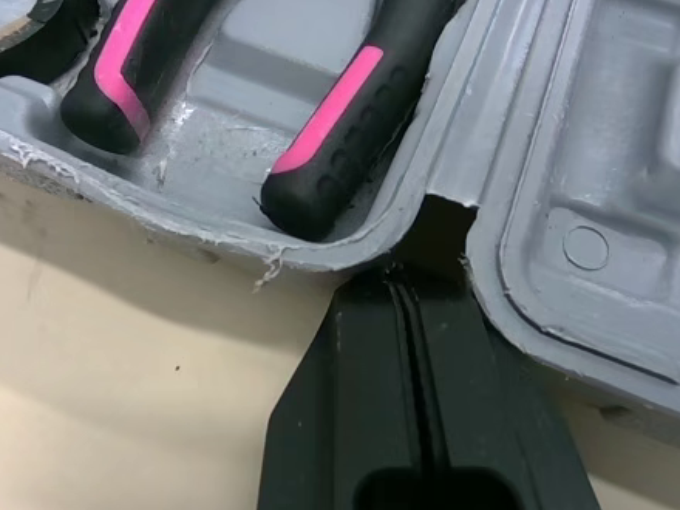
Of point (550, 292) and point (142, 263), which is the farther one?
point (142, 263)

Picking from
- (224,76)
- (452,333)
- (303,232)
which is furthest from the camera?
(224,76)

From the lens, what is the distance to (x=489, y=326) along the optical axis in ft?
0.251

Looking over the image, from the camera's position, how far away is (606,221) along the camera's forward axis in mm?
102

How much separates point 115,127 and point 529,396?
7.4cm

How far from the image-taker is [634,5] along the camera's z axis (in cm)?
11.8

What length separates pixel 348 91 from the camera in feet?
0.313

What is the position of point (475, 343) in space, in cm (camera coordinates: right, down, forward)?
(1.5, 1.0, 7.0)

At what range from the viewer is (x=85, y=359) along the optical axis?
0.105m

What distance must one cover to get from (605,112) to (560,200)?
2.1 centimetres

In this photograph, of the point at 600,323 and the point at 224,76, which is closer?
the point at 600,323

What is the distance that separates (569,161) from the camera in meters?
0.105

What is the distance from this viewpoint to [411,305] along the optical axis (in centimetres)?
7.8

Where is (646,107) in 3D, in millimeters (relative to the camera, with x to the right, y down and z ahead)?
(56, -27, 110)

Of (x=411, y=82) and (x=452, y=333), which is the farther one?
(x=411, y=82)

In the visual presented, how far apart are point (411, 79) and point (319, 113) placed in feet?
0.056

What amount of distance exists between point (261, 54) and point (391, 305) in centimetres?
6.0

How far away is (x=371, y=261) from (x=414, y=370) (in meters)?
0.019

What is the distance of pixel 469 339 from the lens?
0.071 meters

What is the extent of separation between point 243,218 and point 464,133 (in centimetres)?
3.9

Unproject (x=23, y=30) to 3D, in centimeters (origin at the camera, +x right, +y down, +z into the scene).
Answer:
(-5.5, -3.9, 10.4)

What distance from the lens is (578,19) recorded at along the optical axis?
102 millimetres

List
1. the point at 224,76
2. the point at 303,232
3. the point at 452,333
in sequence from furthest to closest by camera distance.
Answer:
the point at 224,76 → the point at 303,232 → the point at 452,333
